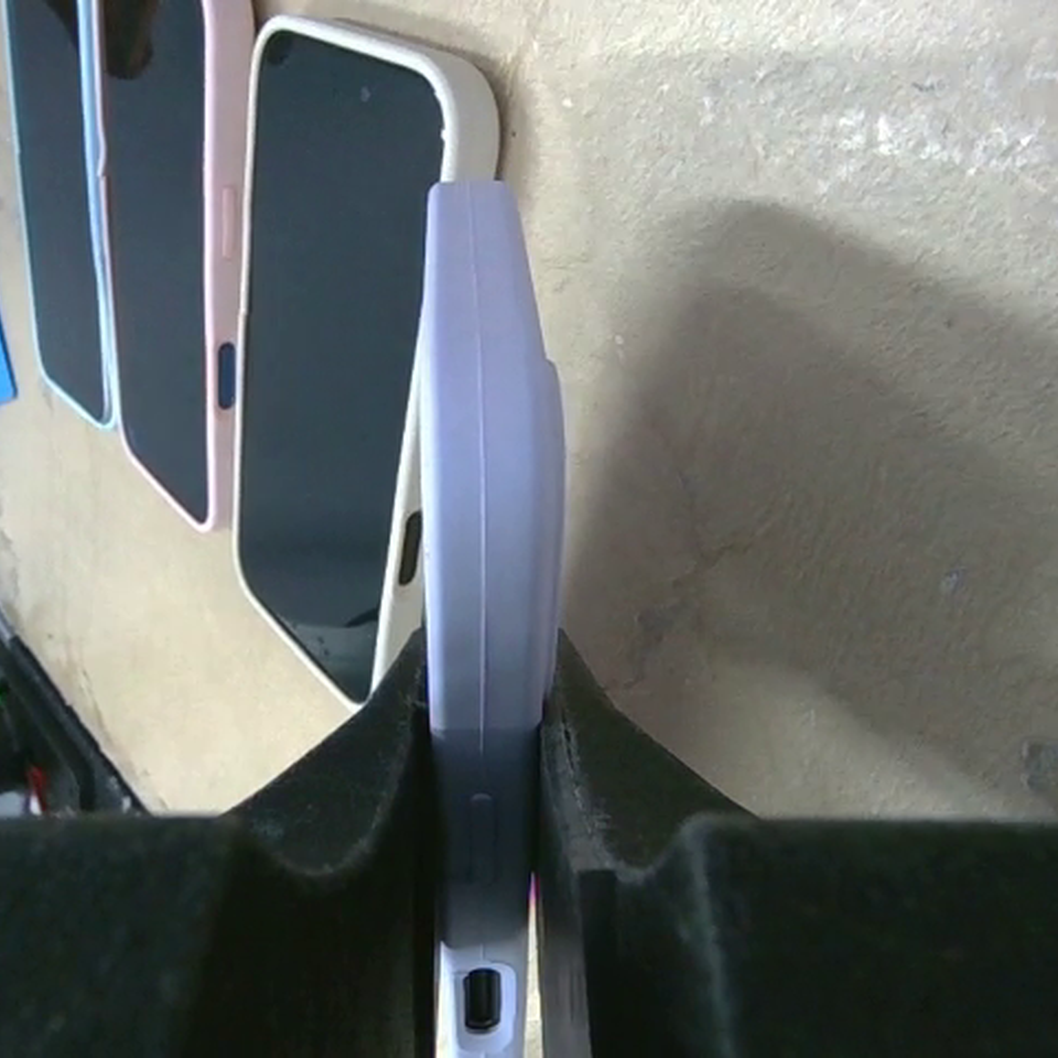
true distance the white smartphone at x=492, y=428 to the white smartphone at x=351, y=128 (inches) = 5.1
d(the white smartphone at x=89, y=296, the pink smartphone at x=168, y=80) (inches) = 3.9
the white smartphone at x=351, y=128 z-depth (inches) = 7.4
